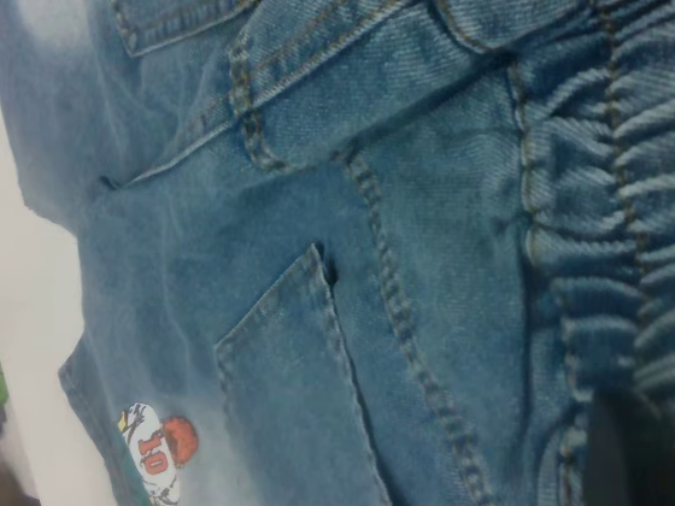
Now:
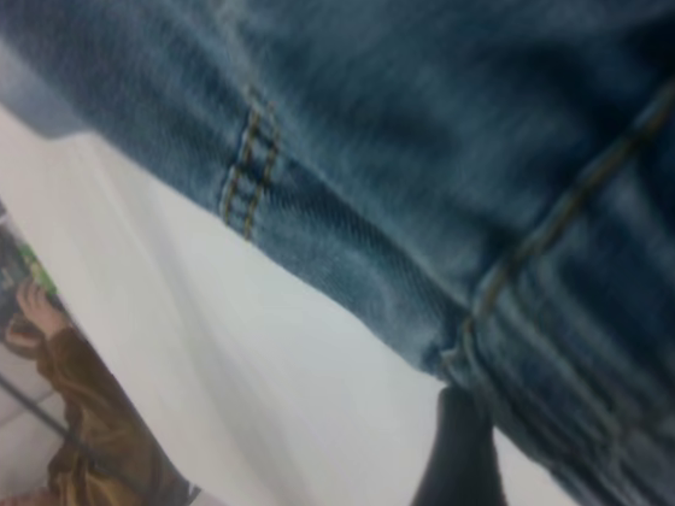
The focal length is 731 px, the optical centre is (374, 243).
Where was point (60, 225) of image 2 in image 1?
[31, 358]
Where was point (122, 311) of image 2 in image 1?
[61, 448]
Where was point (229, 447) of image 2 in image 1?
out of view
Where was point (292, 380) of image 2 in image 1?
out of view
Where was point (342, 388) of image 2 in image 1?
out of view
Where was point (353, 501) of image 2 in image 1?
out of view
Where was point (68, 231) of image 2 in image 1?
[36, 365]
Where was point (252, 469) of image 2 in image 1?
out of view
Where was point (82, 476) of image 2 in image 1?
out of view
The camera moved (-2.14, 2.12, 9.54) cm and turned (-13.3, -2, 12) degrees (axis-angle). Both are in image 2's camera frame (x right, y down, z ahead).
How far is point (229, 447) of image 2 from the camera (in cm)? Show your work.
Same point in image 1: out of view, so can't triangulate
Estimated depth ≈ 55.1 cm
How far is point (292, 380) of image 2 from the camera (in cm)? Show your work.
Same point in image 1: out of view, so can't triangulate
Estimated depth ≈ 36.2 cm
